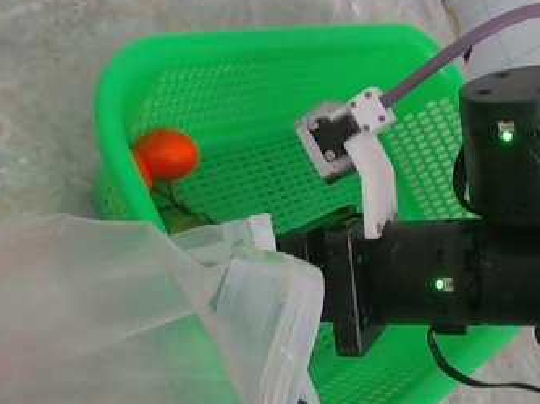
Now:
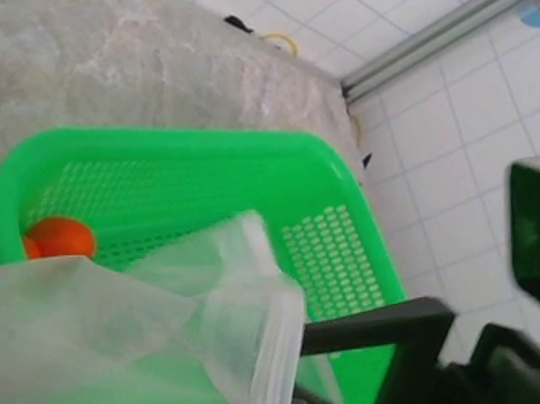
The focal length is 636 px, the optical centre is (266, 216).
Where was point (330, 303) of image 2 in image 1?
[440, 200]
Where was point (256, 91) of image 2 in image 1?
out of view
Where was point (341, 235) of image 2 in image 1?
[447, 128]
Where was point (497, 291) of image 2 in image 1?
out of view
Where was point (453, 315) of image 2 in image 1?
moved
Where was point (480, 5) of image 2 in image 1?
out of view
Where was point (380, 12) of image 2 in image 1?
out of view
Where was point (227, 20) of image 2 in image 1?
out of view
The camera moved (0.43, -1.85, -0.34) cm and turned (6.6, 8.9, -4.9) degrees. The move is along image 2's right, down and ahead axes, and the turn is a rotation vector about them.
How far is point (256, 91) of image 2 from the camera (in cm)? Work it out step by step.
In image 1: out of view, so can't triangulate
Estimated depth: about 72.5 cm
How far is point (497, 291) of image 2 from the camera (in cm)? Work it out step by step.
In image 1: out of view, so can't triangulate
Estimated depth: about 79.3 cm
